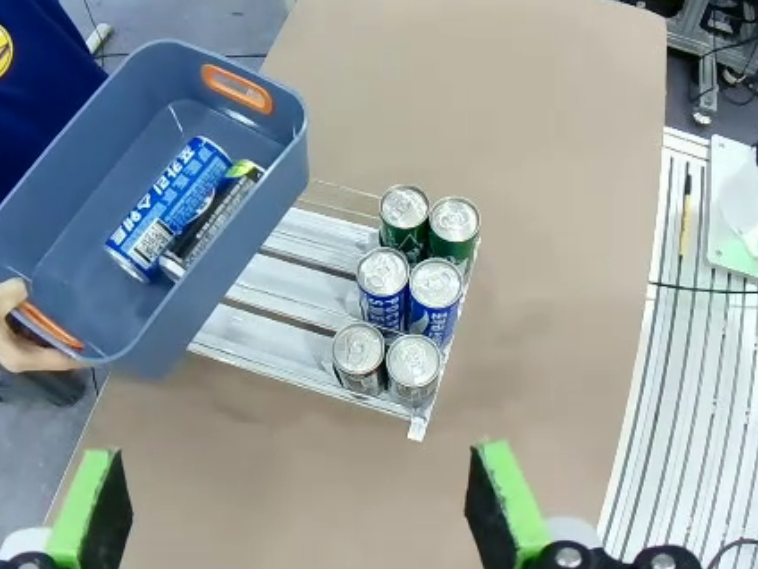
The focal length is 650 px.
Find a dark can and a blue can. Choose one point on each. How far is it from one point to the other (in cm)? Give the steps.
Dark can: pixel (406, 203), depth ≈ 64.6 cm
Blue can: pixel (179, 197), depth ≈ 57.7 cm
Gap in the image plane ≈ 21.7 cm
Depth gap = 64.6 − 57.7 = 6.9 cm
Distance = √(gap in the image plane² + depth gap²) = √(21.7² + 6.9²) = 22.8 cm
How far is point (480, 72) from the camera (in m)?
0.881
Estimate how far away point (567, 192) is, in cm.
78.3
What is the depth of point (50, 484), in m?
1.607
